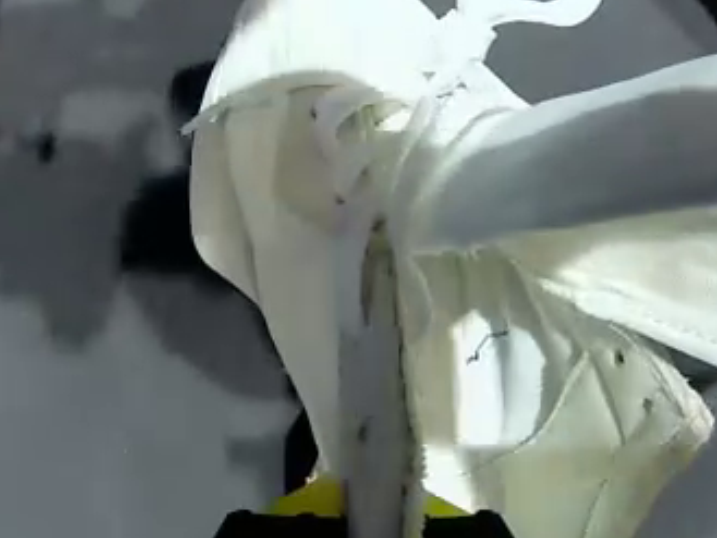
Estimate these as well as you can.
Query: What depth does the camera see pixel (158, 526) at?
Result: 8.4 inches from the camera.
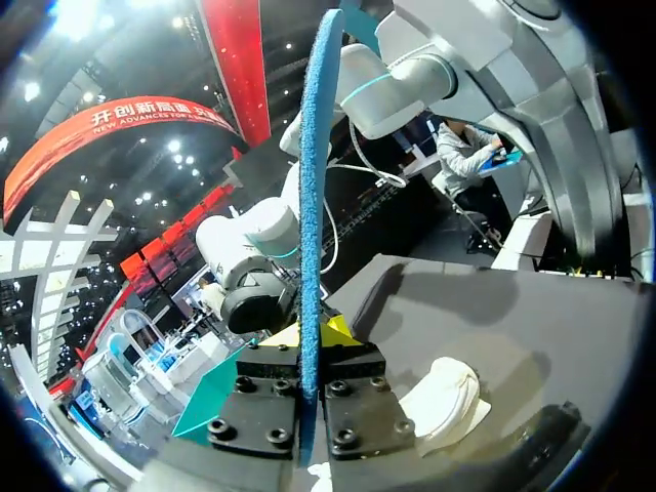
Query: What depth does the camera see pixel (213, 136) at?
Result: 170.0 inches from the camera.
